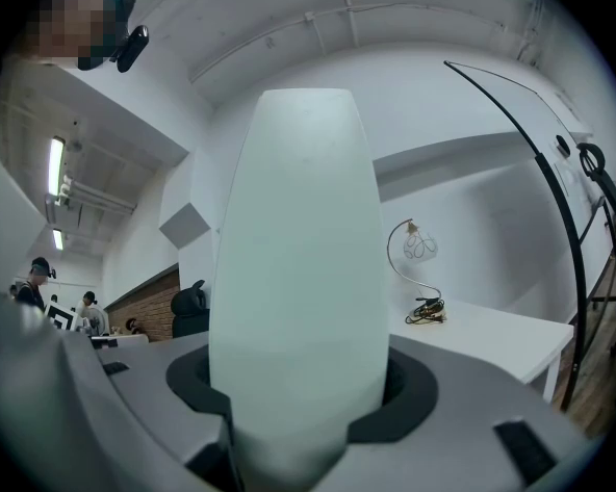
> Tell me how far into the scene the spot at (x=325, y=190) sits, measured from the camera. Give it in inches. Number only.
2.8
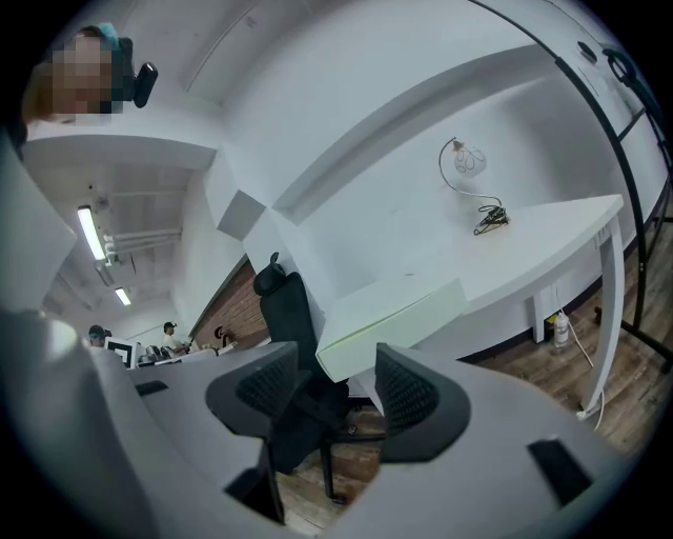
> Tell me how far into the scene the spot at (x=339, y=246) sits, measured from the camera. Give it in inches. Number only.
37.7
